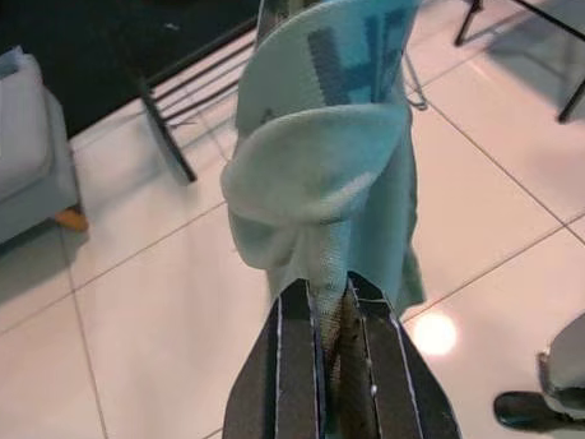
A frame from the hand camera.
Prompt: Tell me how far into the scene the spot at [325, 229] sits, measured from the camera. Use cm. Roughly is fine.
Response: 10 cm

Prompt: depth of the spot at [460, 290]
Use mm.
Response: 1054 mm

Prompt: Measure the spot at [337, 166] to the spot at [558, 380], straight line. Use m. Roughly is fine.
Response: 0.72 m

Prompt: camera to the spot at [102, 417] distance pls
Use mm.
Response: 1090 mm

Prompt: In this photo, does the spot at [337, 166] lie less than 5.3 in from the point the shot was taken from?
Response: yes

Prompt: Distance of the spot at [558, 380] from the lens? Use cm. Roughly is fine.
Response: 69 cm

